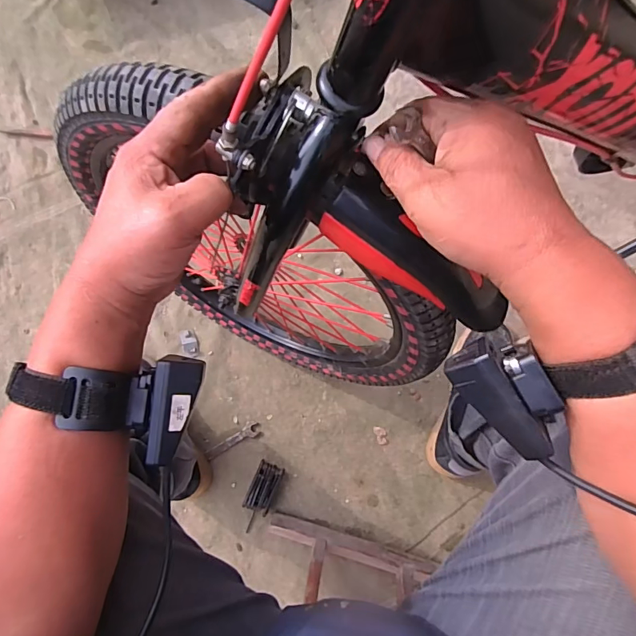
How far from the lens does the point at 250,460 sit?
0.753m

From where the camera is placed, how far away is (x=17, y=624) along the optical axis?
0.206 meters

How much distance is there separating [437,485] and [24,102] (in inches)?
40.12

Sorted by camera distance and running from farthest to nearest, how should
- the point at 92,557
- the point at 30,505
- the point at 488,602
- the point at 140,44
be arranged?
the point at 140,44 → the point at 488,602 → the point at 92,557 → the point at 30,505

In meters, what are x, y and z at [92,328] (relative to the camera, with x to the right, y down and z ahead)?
(-0.132, 0.006, 0.243)

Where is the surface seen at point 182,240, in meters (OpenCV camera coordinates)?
(-0.078, -0.044, 0.241)

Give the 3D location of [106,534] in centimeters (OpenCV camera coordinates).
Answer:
(-13.2, 13.4, 25.5)

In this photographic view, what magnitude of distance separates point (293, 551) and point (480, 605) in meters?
0.465

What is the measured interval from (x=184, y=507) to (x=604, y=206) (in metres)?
0.905

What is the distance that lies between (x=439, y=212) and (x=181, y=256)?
0.145 m

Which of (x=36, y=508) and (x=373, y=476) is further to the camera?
(x=373, y=476)

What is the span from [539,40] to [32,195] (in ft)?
2.810

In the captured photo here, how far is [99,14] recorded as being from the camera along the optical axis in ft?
2.652

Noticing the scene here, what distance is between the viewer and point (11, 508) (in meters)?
0.216

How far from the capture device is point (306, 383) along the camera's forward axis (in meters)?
0.772

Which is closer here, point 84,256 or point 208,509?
point 84,256

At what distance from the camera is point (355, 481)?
75.3cm

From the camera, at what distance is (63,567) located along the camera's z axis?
22.3 centimetres

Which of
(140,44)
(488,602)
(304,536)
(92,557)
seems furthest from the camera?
(140,44)

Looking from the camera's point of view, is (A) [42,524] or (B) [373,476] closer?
(A) [42,524]

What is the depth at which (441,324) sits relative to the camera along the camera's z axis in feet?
1.329

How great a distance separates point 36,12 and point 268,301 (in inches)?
28.52

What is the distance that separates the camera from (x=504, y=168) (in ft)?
0.740
